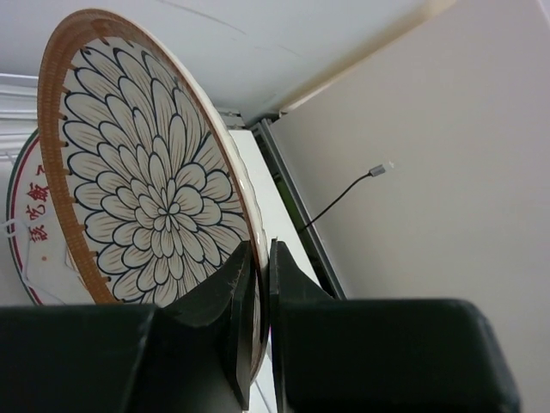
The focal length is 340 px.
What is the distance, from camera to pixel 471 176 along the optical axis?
716 millimetres

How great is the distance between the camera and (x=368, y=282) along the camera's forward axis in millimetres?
873

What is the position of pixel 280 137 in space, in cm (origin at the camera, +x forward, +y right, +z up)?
(91.7, 0.6, 18.9)

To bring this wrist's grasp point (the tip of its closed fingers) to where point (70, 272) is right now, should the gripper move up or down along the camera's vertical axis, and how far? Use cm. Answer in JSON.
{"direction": "down", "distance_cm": 3.5}

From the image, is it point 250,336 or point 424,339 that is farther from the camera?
point 250,336

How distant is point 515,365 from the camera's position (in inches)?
29.33

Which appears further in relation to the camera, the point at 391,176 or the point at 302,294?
the point at 391,176

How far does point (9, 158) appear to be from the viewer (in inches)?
12.58

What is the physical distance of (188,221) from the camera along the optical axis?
6.83 inches

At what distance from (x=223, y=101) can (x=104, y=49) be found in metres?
0.57

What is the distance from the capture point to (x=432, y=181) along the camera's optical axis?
0.76 metres

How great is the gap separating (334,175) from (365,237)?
17.4 centimetres

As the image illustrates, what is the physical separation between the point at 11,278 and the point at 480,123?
800mm

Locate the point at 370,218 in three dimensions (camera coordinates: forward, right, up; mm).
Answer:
(841, 231, -30)

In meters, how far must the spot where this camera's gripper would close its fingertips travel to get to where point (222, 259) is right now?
0.03

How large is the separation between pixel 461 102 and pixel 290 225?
1.451 ft

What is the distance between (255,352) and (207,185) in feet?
0.25

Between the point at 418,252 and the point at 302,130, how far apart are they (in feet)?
1.37

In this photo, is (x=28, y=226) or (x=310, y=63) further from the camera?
(x=310, y=63)

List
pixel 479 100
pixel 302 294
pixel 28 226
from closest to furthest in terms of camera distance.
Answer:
pixel 302 294, pixel 28 226, pixel 479 100

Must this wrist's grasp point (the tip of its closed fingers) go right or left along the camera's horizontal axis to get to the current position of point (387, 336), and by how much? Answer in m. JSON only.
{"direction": "right", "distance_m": 0.017}

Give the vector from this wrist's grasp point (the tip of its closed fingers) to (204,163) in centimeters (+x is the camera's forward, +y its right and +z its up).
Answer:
(0.5, -2.7, 3.8)

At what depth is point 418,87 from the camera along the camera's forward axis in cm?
73.7

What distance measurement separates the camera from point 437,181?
29.60 inches

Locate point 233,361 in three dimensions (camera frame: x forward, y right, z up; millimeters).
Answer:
(68, -9, -31)

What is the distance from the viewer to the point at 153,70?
145 mm

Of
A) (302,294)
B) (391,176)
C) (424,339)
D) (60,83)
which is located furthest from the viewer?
(391,176)
